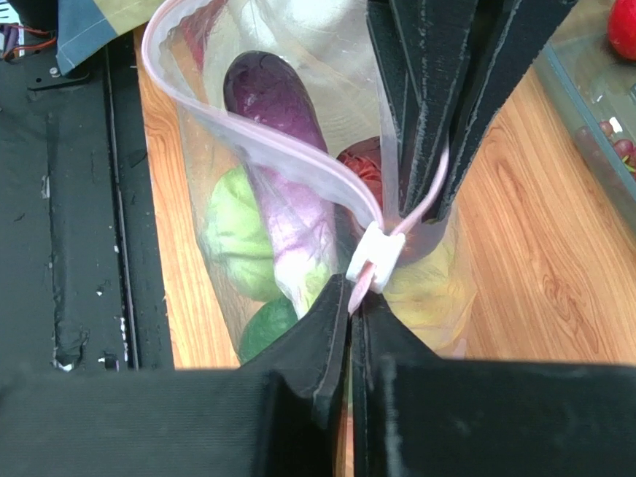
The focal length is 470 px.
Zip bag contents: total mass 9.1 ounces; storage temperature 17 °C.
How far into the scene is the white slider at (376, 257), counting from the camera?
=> About 0.129 m
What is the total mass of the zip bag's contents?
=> 9.1 ounces
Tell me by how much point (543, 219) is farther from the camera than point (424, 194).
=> About 0.318 m
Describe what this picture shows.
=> Black gripper fingers are at the zip of a clear bag holding an eggplant and other produce-like items on a wood-grain surface.
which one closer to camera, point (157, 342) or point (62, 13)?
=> Point (157, 342)
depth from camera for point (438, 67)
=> About 0.120 m
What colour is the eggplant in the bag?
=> Purple, fading to pale
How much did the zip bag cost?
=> I can't tell the bag's price from the photo.
